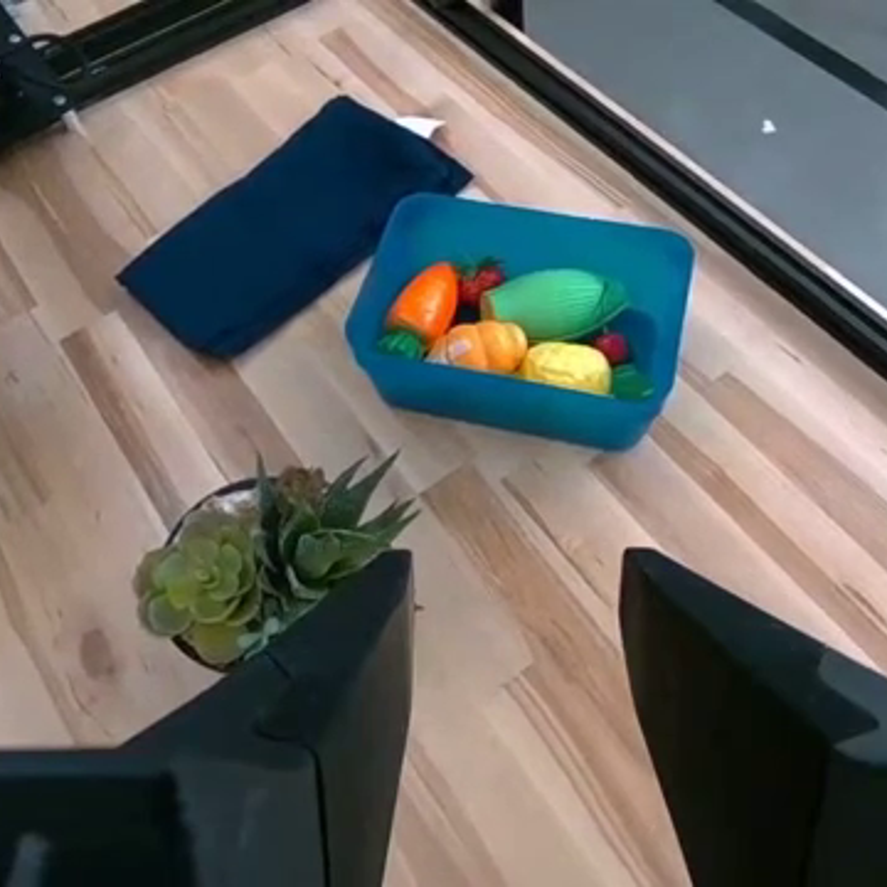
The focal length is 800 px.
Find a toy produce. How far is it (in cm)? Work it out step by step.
Pixel: (481, 346)
Endpoints: (440, 338), (525, 352)
Span in pixels = √((525 - 440)² + (352 - 338)²) = 86 px
Real span ≈ 5.0 cm
Depth = focal length · real span / span in pixels = 800 · 5.0 / 86 = 46.5 cm
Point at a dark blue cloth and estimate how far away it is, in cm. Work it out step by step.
Pixel: (279, 235)
Endpoints: (168, 327), (409, 134)
Span in pixels = √((409 - 168)² + (327 - 134)²) = 309 px
Real span ≈ 22.9 cm
Depth = focal length · real span / span in pixels = 800 · 22.9 / 309 = 59.3 cm
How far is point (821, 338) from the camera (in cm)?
51.3
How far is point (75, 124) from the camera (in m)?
0.66
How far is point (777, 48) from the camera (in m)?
2.01
